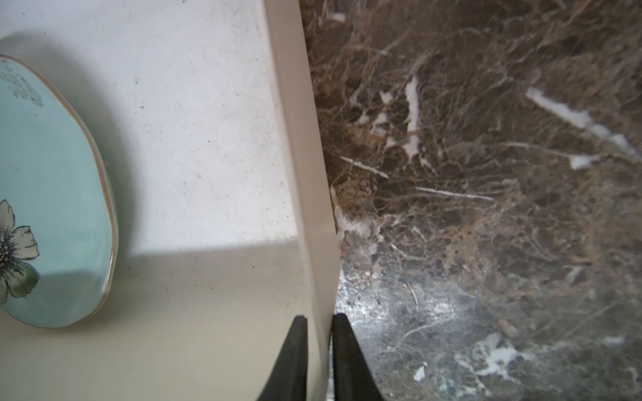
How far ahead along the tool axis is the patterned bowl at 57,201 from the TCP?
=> About 0.089 meters
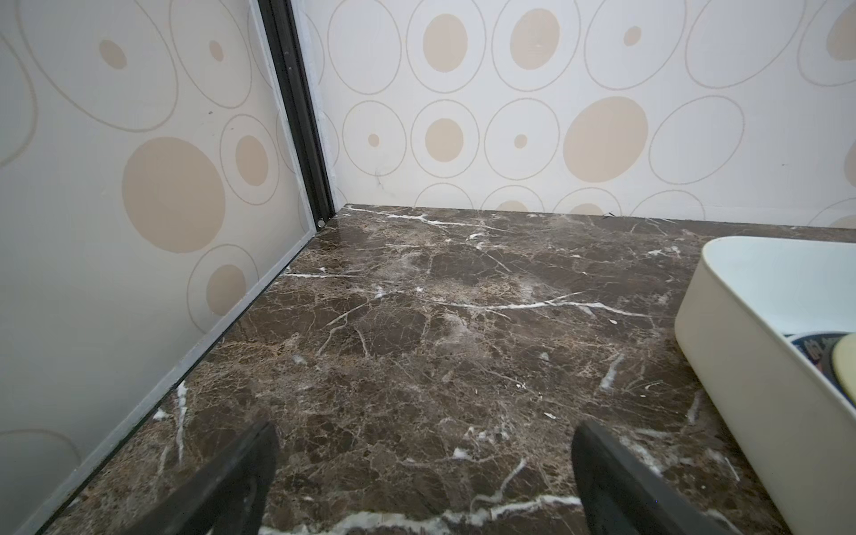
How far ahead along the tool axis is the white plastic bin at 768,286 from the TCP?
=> About 0.153 meters
